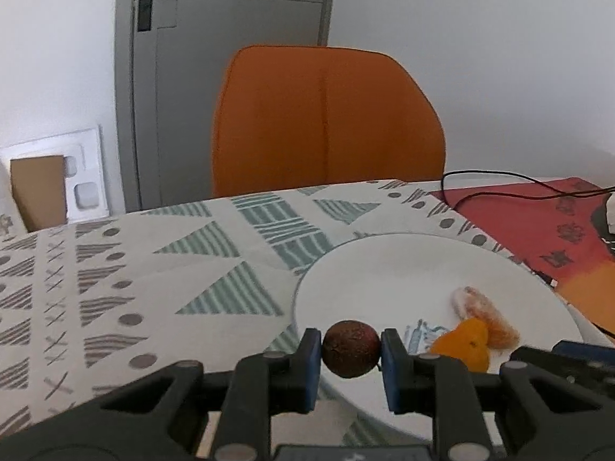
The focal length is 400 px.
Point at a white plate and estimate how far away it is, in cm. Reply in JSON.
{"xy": [389, 267], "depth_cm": 32.4}
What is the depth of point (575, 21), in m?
0.681
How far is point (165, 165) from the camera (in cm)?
147.5
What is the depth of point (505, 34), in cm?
85.7
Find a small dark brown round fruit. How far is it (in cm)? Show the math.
Position in the image: (352, 348)
Opposite edges: (351, 320), (351, 378)
Size in pixels = 378 - 320 = 58 px
Physical size: about 2.1 cm
Distance from the camera = focal length * physical size / size in pixels = 400 * 2.1 / 58 = 14.5 cm
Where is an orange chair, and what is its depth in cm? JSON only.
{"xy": [325, 123], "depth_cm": 73.7}
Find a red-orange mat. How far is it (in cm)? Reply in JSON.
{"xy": [598, 256], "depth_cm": 45.5}
